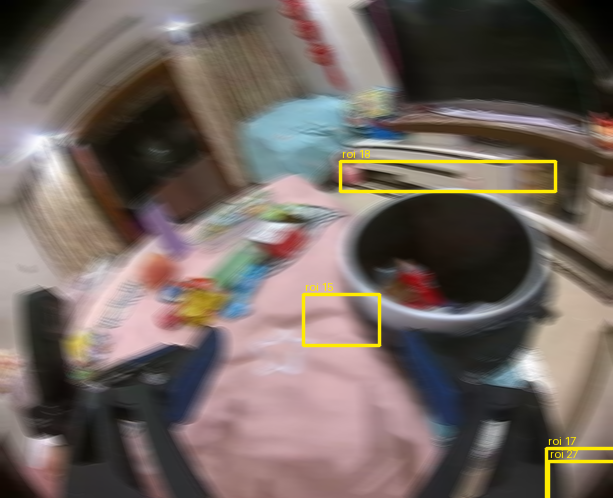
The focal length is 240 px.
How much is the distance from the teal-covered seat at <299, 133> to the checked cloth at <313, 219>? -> approx. 1514 millimeters
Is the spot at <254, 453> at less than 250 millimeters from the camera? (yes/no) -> yes
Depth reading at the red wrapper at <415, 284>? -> approx. 263 millimeters
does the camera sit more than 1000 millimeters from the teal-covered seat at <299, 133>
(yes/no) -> yes
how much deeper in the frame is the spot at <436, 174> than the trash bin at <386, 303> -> approx. 843 millimeters
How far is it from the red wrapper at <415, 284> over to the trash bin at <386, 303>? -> approx. 128 millimeters
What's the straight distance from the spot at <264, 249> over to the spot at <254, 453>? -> approx. 278 millimeters
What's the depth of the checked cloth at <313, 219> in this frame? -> approx. 386 millimeters
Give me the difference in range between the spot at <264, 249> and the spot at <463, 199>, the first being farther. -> approx. 114 millimeters
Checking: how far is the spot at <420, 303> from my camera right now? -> approx. 260 millimeters
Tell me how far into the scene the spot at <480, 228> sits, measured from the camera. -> approx. 237 millimeters
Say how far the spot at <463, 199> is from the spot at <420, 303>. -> approx. 141 millimeters
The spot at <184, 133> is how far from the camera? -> approx. 2871 millimeters
